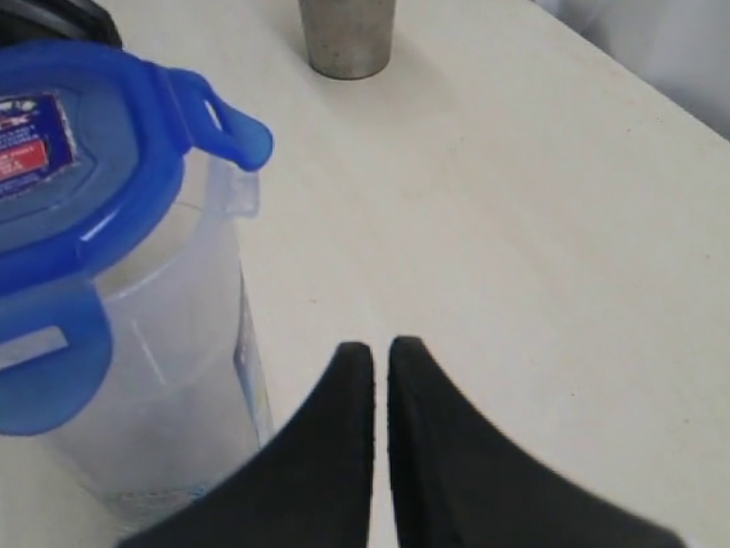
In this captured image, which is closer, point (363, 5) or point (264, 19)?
point (363, 5)

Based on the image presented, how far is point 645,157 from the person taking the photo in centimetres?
42.3

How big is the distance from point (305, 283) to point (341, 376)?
0.245 meters

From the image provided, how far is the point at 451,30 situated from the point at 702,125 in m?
0.200

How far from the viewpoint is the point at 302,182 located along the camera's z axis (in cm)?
39.1

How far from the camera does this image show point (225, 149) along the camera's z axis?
0.140 meters

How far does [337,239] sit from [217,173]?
21.9cm

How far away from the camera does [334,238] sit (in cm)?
36.3

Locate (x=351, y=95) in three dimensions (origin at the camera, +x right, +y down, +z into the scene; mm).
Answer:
(-10, -128, 449)

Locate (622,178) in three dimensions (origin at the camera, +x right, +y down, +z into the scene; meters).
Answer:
(0.165, -0.062, 0.409)

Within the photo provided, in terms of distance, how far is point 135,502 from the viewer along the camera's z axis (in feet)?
0.682

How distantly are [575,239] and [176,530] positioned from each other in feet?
1.143

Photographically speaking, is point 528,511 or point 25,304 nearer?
point 528,511

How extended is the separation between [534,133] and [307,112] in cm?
15.6

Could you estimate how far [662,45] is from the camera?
451 millimetres

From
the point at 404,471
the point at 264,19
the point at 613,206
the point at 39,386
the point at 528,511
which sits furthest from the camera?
the point at 264,19

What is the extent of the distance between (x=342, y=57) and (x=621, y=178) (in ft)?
0.674

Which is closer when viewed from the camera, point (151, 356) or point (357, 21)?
point (151, 356)

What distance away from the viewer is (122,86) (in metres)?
0.145

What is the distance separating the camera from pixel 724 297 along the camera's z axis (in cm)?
35.2

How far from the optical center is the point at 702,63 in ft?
1.407

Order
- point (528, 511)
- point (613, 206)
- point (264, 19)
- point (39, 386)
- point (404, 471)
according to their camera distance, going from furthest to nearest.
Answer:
point (264, 19) → point (613, 206) → point (39, 386) → point (404, 471) → point (528, 511)

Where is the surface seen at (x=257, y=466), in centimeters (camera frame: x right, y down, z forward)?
(-1.2, 2.2, 7.4)
